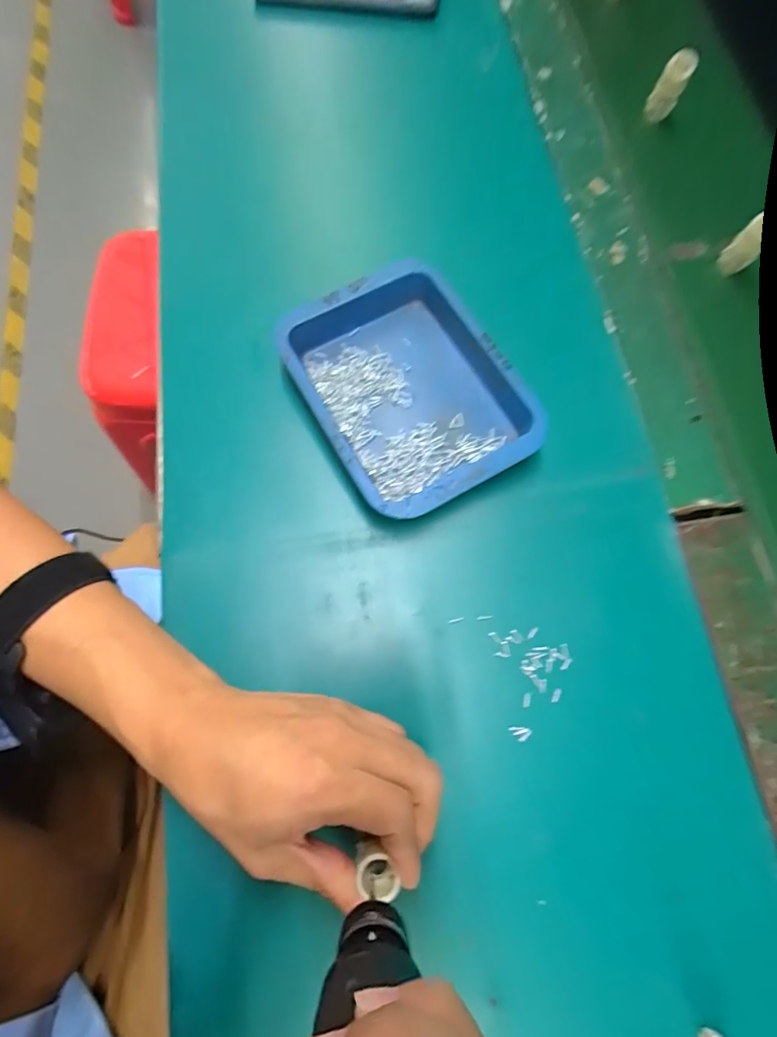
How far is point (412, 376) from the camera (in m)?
0.30
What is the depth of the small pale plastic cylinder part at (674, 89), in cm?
40.1
